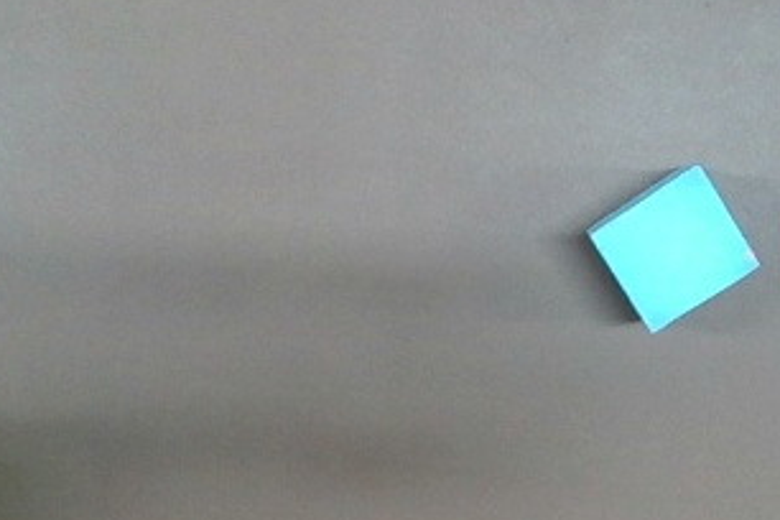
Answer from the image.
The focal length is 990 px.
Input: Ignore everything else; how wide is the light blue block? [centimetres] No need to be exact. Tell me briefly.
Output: 6 centimetres wide.
